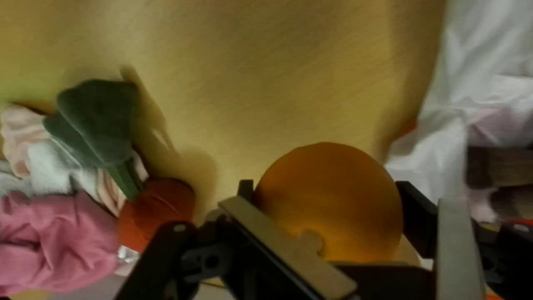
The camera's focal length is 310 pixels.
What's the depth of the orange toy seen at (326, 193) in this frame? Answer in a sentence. The z-distance from the camera to the orange toy seen at (326, 193) is 5.1 inches.
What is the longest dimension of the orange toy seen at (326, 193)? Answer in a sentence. The longest visible dimension of the orange toy seen at (326, 193) is 2.5 inches.
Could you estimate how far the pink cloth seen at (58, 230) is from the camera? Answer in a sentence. The z-distance from the camera to the pink cloth seen at (58, 230) is 12.2 inches.
